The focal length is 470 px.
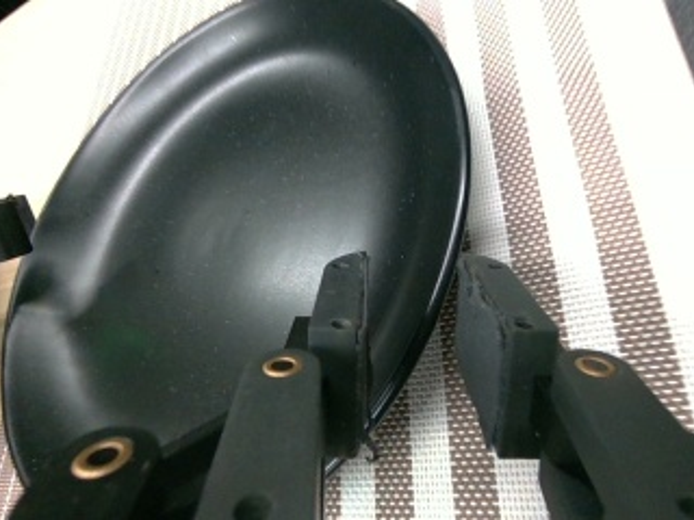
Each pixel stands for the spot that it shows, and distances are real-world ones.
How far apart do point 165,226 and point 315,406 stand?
0.174m

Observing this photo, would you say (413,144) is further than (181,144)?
No

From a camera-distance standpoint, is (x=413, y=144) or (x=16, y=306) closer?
(x=413, y=144)

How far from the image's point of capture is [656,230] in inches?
4.52

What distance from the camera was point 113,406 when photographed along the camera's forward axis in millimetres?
182

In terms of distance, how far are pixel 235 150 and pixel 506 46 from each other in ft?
0.379

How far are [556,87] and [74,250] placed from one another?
0.708 feet

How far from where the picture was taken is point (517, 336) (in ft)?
0.229

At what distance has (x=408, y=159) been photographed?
14.0 centimetres

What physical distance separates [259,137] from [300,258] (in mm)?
64

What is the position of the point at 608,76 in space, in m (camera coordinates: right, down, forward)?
(0.078, -0.055, 0.136)

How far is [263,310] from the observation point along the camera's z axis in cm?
16.7

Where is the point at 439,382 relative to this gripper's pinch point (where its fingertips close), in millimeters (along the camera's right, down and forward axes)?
(11, 28, 19)

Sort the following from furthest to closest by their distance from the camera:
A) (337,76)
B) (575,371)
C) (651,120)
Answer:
(337,76) > (651,120) > (575,371)

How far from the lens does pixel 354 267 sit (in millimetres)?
94

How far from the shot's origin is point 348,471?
0.448ft

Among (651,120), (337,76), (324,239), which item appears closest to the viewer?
(651,120)

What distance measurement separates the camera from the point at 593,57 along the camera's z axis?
0.140 meters

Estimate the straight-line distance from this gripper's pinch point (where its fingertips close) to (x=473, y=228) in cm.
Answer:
4.2

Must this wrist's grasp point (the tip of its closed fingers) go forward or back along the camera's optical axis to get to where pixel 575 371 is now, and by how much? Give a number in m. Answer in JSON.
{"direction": "back", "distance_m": 0.045}

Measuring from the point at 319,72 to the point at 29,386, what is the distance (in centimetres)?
17.2

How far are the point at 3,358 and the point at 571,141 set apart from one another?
234 mm

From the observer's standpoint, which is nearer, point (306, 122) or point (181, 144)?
point (306, 122)

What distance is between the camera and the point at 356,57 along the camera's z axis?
176 mm

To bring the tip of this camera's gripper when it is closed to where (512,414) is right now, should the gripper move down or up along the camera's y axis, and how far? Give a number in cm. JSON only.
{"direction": "down", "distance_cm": 1.8}

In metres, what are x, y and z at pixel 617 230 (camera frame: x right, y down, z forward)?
(0.071, -0.008, 0.120)

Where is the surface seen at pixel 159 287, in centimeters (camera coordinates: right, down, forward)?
(-7.8, 1.1, 20.2)
